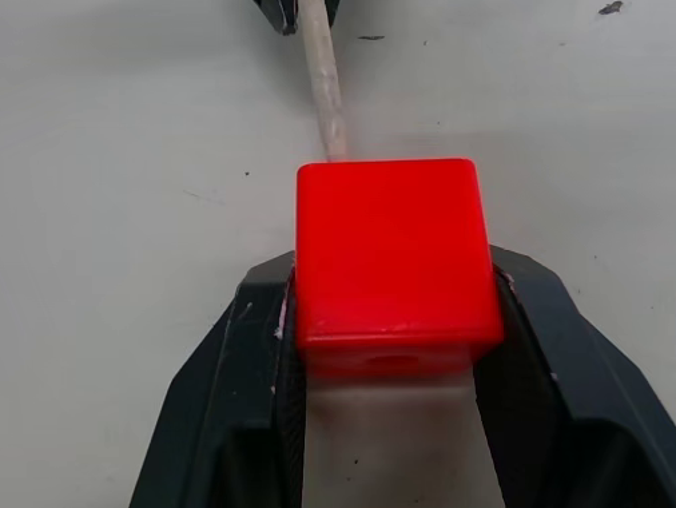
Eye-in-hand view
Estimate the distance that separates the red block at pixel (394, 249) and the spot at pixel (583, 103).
0.075 meters
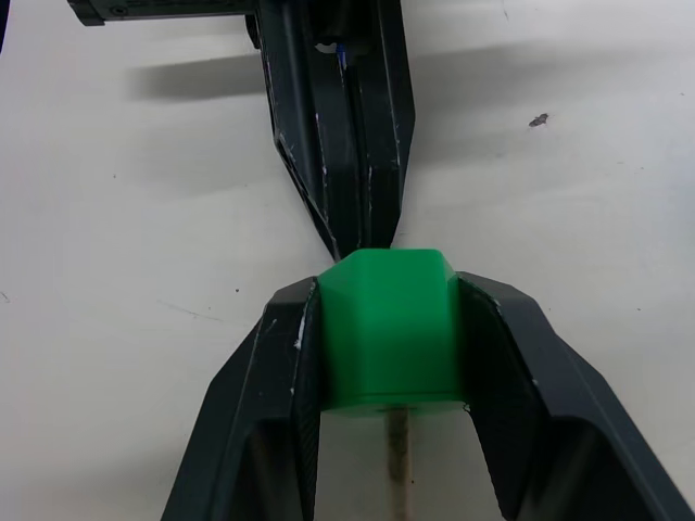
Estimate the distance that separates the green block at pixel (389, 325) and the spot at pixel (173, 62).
0.112 meters
